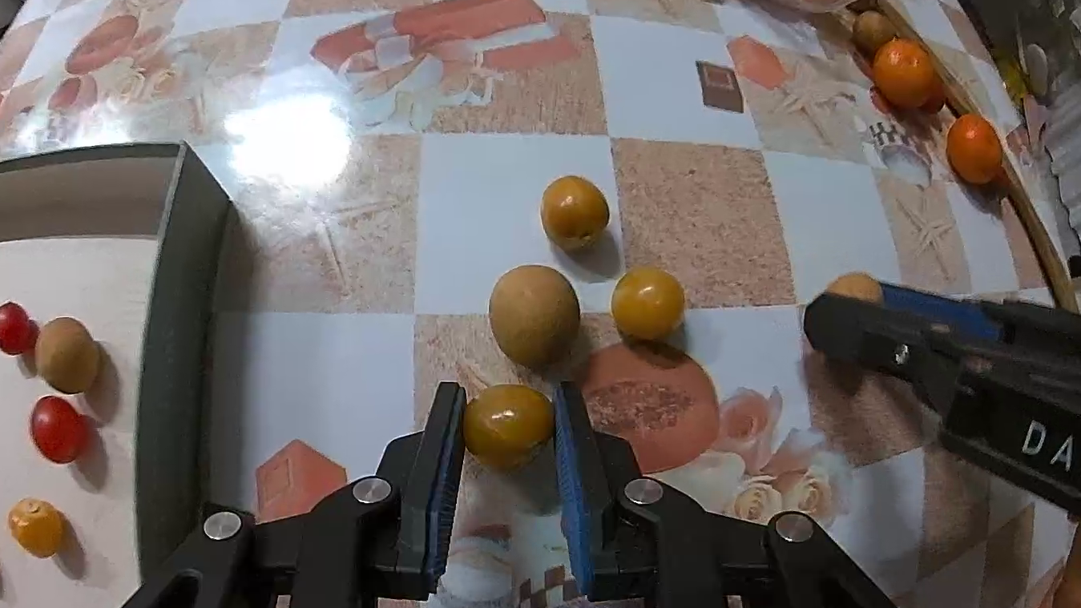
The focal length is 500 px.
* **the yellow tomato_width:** 0.021 meters
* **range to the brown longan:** 0.127 meters
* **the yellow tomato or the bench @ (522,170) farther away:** the bench
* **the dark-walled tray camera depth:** 0.122 meters
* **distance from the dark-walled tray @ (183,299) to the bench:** 0.115 meters
